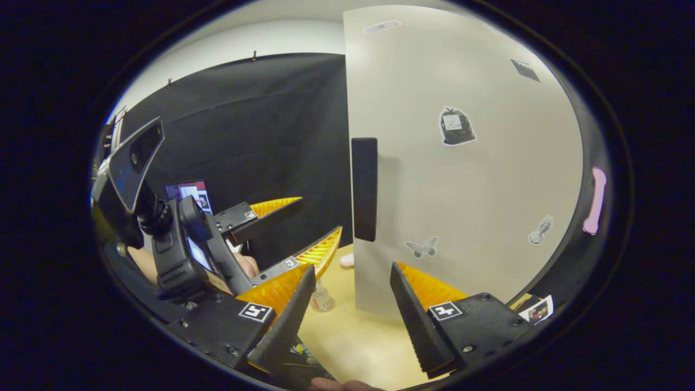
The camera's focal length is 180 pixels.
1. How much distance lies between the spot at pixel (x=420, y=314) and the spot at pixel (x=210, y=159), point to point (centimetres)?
Just about 89.7 centimetres.
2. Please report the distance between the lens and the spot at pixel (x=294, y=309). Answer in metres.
0.078 metres or so.
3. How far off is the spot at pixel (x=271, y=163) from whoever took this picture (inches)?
The depth is 24.7 inches.
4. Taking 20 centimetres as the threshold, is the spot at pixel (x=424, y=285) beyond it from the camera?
No
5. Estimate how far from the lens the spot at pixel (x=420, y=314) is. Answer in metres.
About 0.066 metres from the camera.
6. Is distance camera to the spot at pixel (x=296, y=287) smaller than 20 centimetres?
Yes
